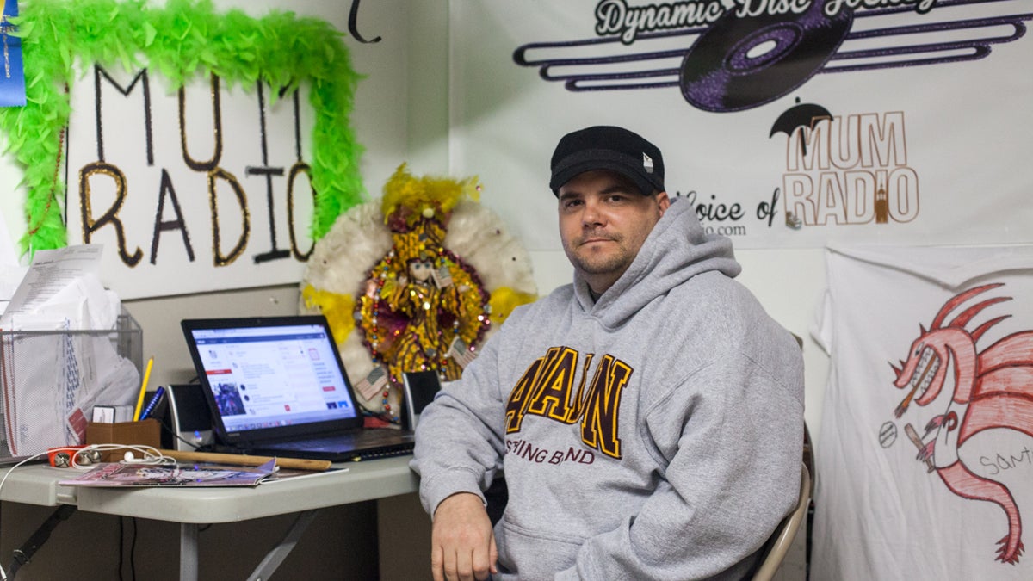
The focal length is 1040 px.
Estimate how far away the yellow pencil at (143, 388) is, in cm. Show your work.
Opposite edges: (151, 356), (135, 421)
Real span across the view: about 12.8 cm
Span in the image = sqrt((151 - 135)^2 + (421 - 356)^2) = 67 px
Depth = focal length * real span / span in the image = 1040 * 12.8 / 67 = 198.7 cm
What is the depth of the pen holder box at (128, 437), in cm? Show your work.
Opposite edges: (85, 442), (160, 439)
Real span across the view: about 13.2 cm
Span in the image = sqrt((160 - 85)^2 + (442 - 439)^2) = 75 px
Depth = focal length * real span / span in the image = 1040 * 13.2 / 75 = 183.0 cm
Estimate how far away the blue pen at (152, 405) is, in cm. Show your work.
Opposite edges: (162, 386), (141, 421)
Real span across the view: about 7.7 cm
Span in the image = sqrt((162 - 141)^2 + (421 - 386)^2) = 41 px
Depth = focal length * real span / span in the image = 1040 * 7.7 / 41 = 195.3 cm
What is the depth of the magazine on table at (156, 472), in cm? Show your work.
Opposite edges: (77, 476), (273, 473)
Real span across the view: about 30.4 cm
Span in the image = sqrt((273 - 77)^2 + (476 - 473)^2) = 196 px
Depth = focal length * real span / span in the image = 1040 * 30.4 / 196 = 161.3 cm
